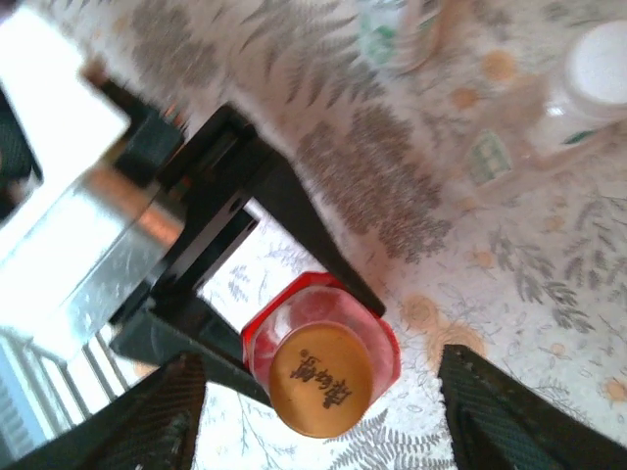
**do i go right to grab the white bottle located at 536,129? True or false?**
True.

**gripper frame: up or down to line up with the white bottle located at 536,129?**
Up.

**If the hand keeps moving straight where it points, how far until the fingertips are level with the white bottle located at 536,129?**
~13.7 cm.

